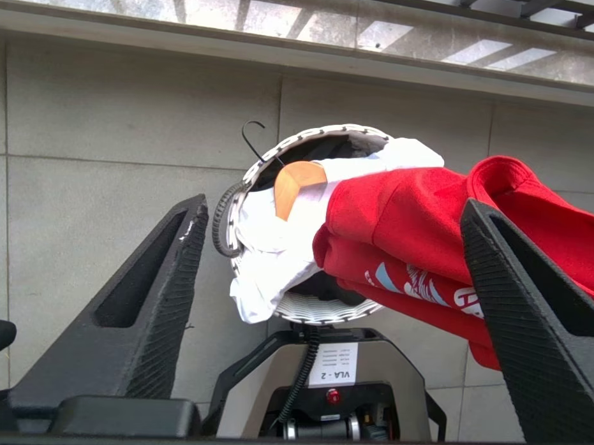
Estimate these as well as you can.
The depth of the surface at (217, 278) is 108 centimeters.
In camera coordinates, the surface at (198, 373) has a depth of 110 centimeters.
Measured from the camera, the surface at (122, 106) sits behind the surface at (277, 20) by 23 centimeters.
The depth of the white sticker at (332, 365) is 89 centimeters.
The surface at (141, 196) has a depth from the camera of 103 centimeters.
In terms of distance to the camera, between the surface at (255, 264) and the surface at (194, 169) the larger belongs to the surface at (194, 169).
